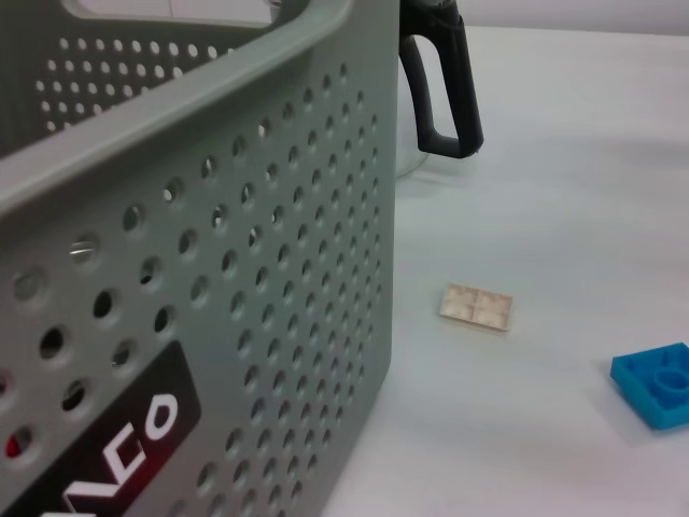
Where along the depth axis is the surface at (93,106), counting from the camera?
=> Approx. 31.2 cm
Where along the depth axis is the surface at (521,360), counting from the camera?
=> Approx. 27.9 cm
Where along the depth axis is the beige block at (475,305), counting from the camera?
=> Approx. 30.3 cm
